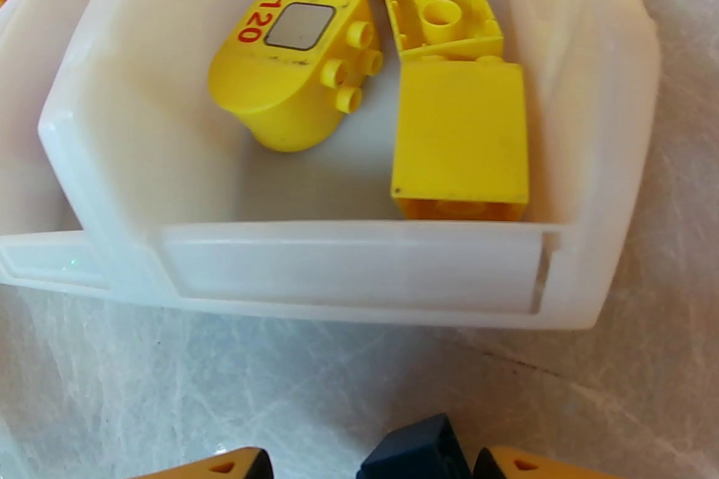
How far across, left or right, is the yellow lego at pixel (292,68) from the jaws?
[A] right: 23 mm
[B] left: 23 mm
B

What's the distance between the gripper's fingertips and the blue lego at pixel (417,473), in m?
0.013 m

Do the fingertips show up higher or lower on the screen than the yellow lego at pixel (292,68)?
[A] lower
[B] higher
A

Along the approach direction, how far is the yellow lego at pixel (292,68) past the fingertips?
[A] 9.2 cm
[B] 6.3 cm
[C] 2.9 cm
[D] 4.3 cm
B

